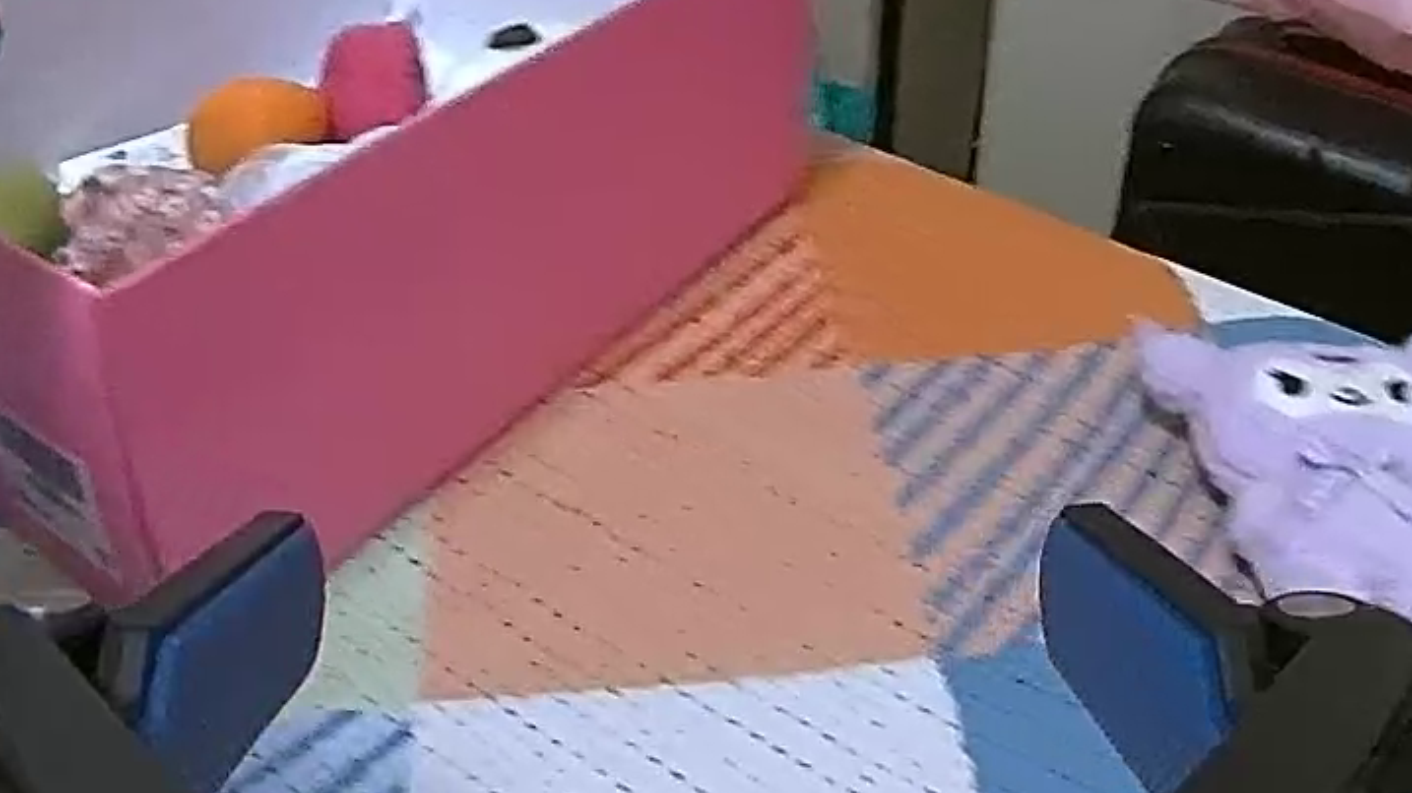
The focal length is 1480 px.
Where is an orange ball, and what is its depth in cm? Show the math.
Pixel: (255, 122)
Edge pixels: (185, 142), (321, 95)
Apparent span = sqrt((321 - 185)^2 + (142 - 95)^2) = 144 px
True span ≈ 4.9 cm
Distance = focal length * true span / apparent span = 1480 * 4.9 / 144 = 50.4 cm
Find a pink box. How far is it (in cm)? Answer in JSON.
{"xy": [388, 300], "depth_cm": 35.0}
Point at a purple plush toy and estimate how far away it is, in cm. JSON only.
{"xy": [1314, 437], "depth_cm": 35.6}
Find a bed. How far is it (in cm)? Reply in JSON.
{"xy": [704, 418], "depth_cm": 42.0}
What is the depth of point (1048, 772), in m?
0.308
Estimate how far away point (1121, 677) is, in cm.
11.6
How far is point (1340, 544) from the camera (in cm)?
33.1
